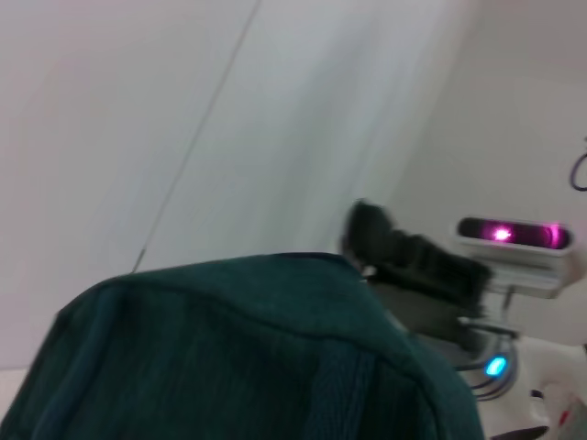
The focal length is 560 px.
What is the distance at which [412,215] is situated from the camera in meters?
1.630

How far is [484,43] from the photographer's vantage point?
5.194 feet

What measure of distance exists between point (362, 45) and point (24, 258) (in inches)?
25.64

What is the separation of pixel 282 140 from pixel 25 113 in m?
0.442

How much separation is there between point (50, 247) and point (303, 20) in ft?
1.415

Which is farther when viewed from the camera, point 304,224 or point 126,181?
point 304,224

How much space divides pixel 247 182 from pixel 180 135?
19.3 centimetres

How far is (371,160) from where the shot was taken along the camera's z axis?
125.3cm

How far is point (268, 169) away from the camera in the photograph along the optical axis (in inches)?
32.87

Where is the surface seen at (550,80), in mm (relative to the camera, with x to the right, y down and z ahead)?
(724, -393, 1555)

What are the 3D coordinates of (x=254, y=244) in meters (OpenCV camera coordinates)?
(-0.054, 0.036, 0.906)

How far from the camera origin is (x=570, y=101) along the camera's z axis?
5.073 ft

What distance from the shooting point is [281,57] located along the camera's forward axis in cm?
72.8

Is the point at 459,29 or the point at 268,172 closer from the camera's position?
the point at 268,172

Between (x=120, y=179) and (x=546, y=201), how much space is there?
1328 mm

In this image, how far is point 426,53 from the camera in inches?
49.30

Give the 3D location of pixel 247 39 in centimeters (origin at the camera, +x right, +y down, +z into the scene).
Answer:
(-4.7, -21.1, 64.8)

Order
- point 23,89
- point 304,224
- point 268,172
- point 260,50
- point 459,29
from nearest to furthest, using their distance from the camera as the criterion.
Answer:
point 23,89
point 260,50
point 268,172
point 304,224
point 459,29

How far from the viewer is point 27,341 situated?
552 millimetres

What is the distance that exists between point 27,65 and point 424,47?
980mm

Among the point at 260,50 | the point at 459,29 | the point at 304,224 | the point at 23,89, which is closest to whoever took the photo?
the point at 23,89

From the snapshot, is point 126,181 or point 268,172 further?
point 268,172

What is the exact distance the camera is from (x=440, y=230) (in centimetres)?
161.4
